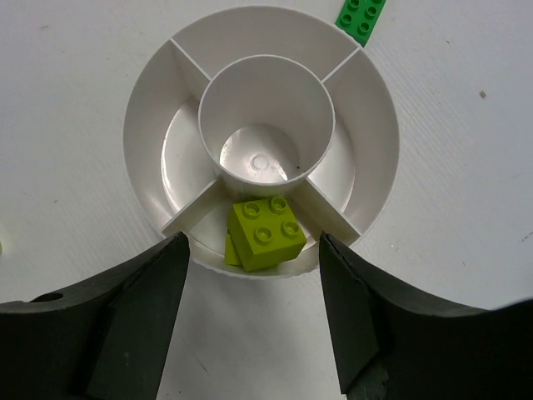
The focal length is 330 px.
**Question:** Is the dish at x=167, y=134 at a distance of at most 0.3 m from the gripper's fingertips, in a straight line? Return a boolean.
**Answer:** True

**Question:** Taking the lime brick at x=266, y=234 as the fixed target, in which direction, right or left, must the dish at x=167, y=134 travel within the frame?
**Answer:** Right

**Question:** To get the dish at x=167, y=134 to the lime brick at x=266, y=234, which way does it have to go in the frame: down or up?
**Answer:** Down

